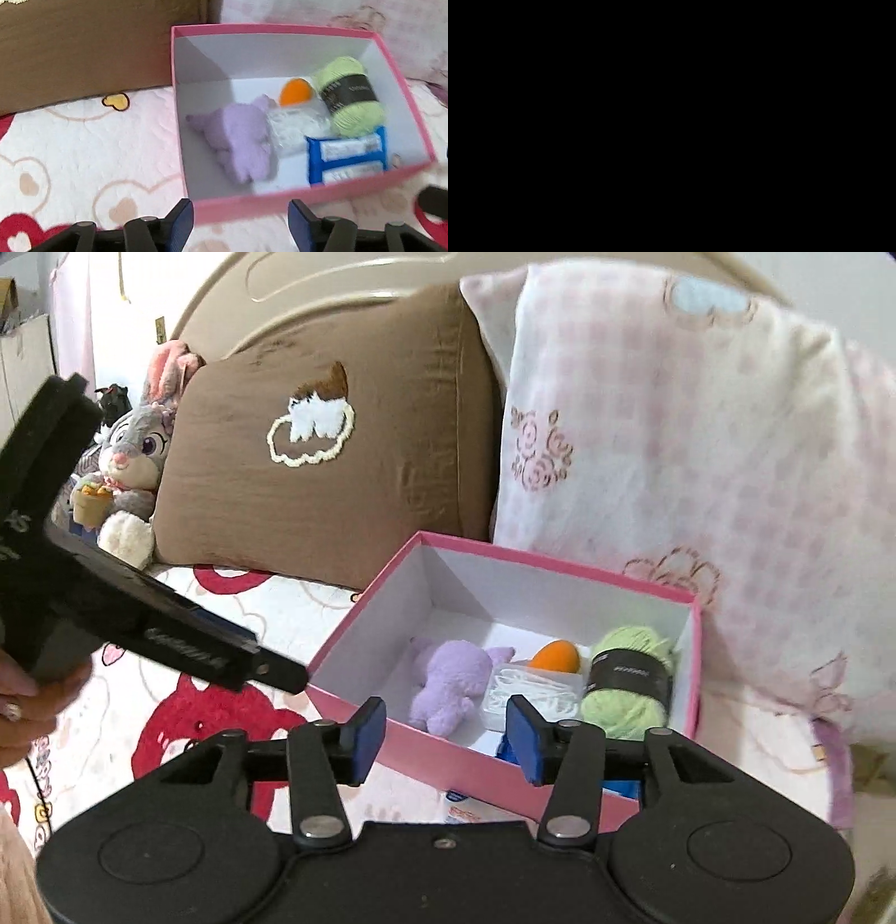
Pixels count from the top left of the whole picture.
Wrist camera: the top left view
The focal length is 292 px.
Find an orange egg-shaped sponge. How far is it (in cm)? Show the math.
Position in the image: (296, 91)
Opposite edges: (279, 94), (312, 87)
Size in pixels = √((312 - 279)² + (94 - 87)²) = 34 px
Physical size ≈ 4.7 cm
Depth = focal length · physical size / size in pixels = 292 · 4.7 / 34 = 40.4 cm
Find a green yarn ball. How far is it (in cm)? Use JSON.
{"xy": [352, 95], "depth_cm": 35.9}
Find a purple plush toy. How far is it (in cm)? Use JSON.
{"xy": [241, 140], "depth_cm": 34.0}
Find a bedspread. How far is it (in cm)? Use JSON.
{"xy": [59, 170], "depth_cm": 32.2}
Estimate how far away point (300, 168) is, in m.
0.375
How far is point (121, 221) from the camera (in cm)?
31.1
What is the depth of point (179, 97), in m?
0.395
